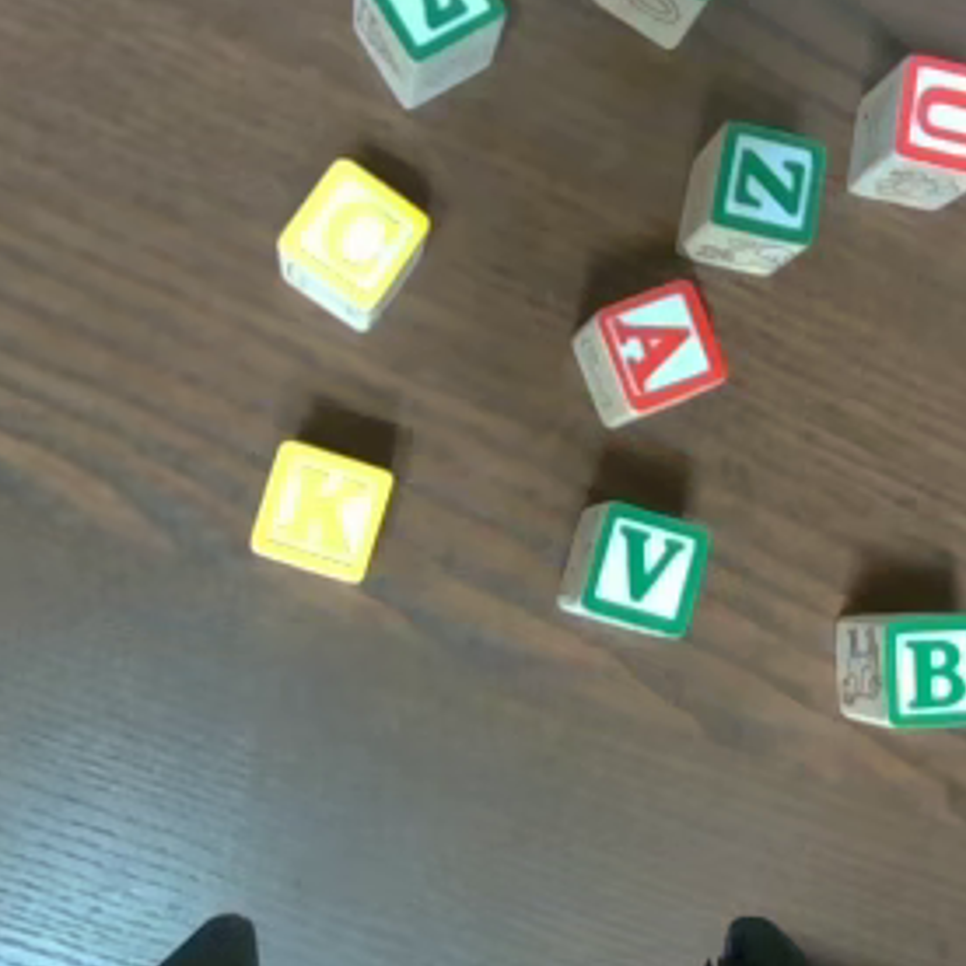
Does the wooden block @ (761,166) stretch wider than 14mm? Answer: Yes
